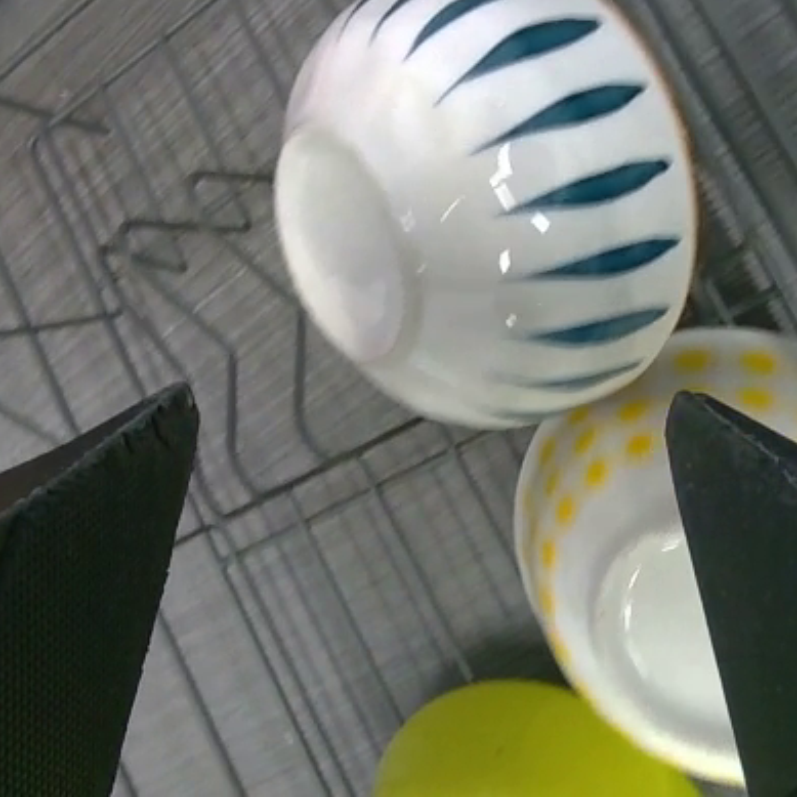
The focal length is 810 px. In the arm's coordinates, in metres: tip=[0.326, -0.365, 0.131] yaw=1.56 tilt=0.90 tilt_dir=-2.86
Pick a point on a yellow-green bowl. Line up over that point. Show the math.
Yellow-green bowl: pixel (494, 736)
Going straight down, the gripper lands at: (474, 394)
Gap right in the picture ≈ -0.012 m, ignoring height (the point only appears right of the landing spot because of the viewpoint)
Gap up in the picture ≈ -0.102 m
Picture right, in the arm's axes = (cos(yaw), sin(yaw)) = (cos(1.56), sin(1.56)) = (0.011, 1.000)
Picture up, in the arm's axes = (-sin(yaw), cos(yaw)) = (-1.000, 0.011)
Move = gap right · picture right + gap up · picture up = -0.012 · (0.011, 1.000) + (-0.102) · (-1.000, 0.011) = (0.102, -0.013) m
Goal = tip + move = (0.326, -0.365) + (0.102, -0.013) = (0.428, -0.378) m
Length of the move = √(0.102² + (-0.013)²) = 0.103 m
Lined up already (within 0.02 m)? 0.103 ≥ 0.02, so no
